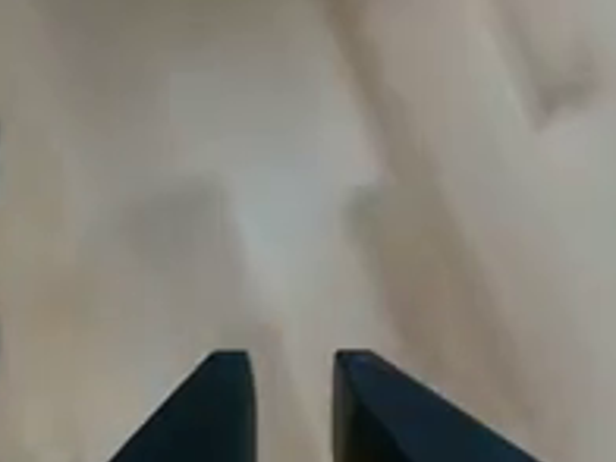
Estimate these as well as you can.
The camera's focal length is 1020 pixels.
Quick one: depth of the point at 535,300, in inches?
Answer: Roughly 10.9 in
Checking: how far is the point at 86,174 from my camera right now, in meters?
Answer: Roughly 0.289 m
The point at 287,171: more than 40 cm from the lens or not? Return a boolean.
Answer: False
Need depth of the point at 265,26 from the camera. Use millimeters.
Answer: Roughly 287 mm
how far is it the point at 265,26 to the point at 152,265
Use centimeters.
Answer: Roughly 7.4 cm
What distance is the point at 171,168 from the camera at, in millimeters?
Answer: Roughly 287 mm
